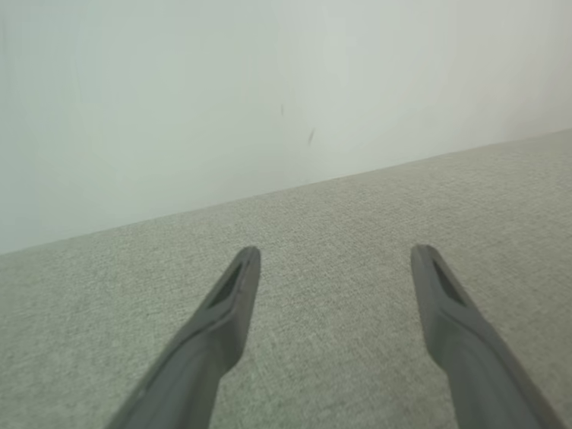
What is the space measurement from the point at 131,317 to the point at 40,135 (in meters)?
0.308

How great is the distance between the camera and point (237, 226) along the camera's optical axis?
229mm

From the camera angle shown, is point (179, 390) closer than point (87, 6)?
Yes

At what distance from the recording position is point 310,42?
44.6 cm

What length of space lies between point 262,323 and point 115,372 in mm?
53

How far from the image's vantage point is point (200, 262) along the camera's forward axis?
0.194 metres

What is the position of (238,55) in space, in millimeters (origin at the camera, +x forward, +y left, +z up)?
(425, 49, 172)

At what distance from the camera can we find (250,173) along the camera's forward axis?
47.5 cm

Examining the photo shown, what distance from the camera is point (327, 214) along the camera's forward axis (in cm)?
22.8

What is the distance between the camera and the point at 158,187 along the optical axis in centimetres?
44.3

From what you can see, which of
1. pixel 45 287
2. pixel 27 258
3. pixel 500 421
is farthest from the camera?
pixel 27 258

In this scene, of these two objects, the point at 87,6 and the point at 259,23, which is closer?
the point at 87,6

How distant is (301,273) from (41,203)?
349mm

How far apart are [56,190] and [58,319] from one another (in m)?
0.285

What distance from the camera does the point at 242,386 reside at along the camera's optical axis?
0.387 feet

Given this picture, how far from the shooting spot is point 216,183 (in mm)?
464

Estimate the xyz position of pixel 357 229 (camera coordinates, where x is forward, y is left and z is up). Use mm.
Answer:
(205, -41, -8)

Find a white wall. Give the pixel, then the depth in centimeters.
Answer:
[225, 71], 42.6 centimeters
